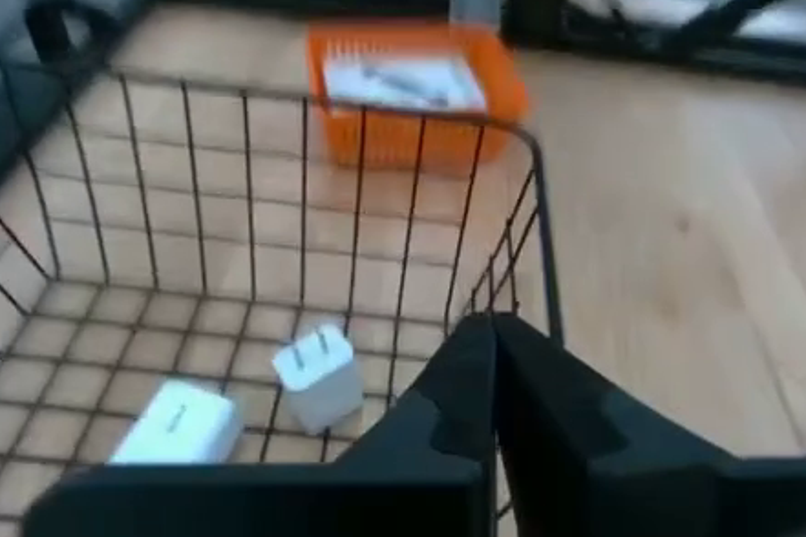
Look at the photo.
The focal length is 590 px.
Is the small white plug-in charger block at pixel (313, 364) located at the right of the gripper, in this picture?
nope
Along the approach axis, how far is the small white plug-in charger block at pixel (313, 364) ahead of the jaws, in inches? Just the number.
5.3
wrist view, how much up or down to line the jaws with the small white plug-in charger block at pixel (313, 364), in inches? Just the number. Count up as positive.
-3.7
